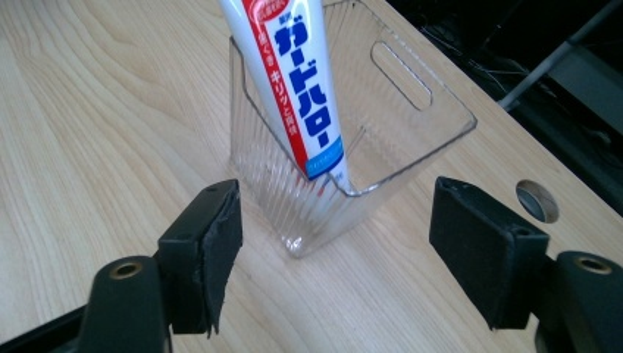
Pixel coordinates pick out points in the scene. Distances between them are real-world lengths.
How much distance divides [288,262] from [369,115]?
11.6cm

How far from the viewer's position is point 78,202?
0.666 ft

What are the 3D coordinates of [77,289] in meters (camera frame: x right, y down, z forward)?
(-0.133, 0.064, 0.180)

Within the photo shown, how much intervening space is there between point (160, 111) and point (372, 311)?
0.220 metres

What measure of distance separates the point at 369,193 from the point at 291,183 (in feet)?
0.148

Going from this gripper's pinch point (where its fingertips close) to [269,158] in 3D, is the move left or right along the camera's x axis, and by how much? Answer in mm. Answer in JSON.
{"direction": "left", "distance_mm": 32}

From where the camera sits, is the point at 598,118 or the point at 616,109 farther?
the point at 598,118

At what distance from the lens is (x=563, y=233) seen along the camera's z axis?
0.309 metres

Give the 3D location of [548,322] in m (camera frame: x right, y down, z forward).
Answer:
(0.049, 0.030, 0.065)

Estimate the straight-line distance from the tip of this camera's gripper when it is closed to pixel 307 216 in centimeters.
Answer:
6.5

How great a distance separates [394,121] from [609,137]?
1939 millimetres

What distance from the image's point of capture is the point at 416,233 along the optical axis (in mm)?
262

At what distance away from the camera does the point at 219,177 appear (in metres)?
0.239

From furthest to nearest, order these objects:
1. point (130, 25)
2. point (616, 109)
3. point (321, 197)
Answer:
1. point (616, 109)
2. point (130, 25)
3. point (321, 197)

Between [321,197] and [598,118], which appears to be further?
[598,118]

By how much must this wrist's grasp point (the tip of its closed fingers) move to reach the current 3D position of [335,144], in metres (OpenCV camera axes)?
(0.007, -0.026, 0.090)

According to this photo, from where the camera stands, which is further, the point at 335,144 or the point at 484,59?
the point at 484,59

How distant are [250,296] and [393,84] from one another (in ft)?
0.526

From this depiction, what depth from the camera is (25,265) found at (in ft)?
0.587

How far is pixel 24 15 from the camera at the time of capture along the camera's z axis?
10.42 inches

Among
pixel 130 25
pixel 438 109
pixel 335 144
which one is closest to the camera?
pixel 438 109

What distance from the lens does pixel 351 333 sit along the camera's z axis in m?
0.208

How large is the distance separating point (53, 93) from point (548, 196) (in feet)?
1.509

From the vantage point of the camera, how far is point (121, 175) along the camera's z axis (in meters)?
0.219

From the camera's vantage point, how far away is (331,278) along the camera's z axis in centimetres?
22.3

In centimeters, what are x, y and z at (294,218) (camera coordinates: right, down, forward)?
(-1.0, 2.5, 18.9)

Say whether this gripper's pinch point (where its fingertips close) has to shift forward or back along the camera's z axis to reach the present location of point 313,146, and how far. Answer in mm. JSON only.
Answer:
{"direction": "forward", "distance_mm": 83}
